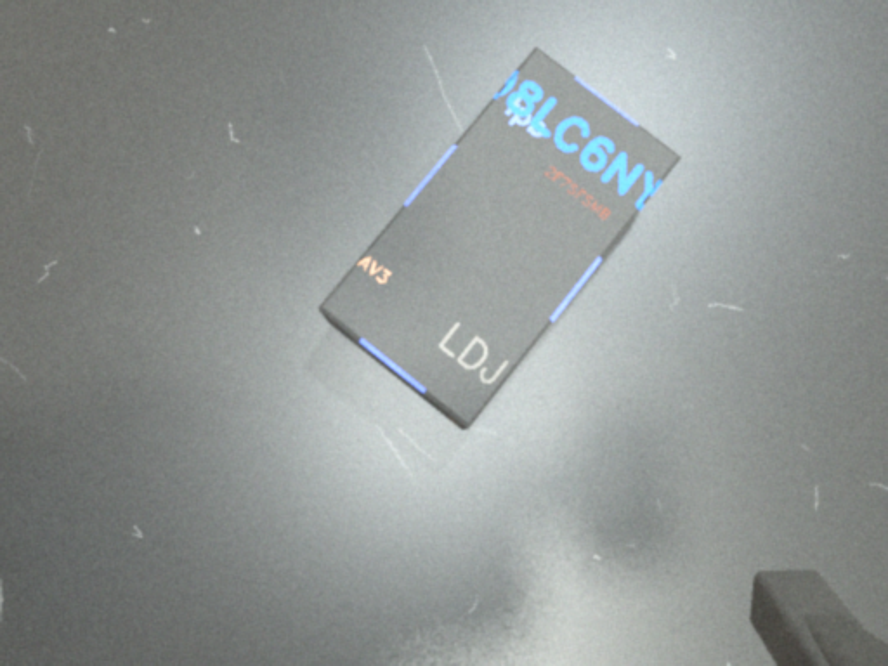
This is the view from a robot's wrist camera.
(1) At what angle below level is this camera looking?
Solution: 82°
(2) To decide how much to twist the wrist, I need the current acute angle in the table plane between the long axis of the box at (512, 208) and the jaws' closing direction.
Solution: 51°
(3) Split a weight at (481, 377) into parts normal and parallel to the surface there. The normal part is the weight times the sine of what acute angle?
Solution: 90°
